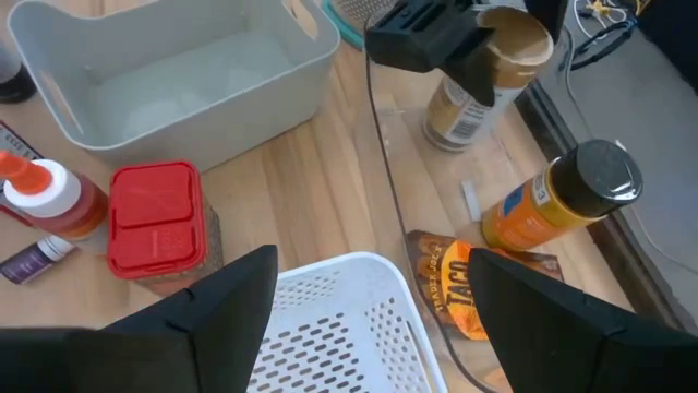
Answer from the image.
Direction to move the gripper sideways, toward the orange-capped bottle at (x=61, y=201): left.
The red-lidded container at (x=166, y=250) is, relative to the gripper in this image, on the left.
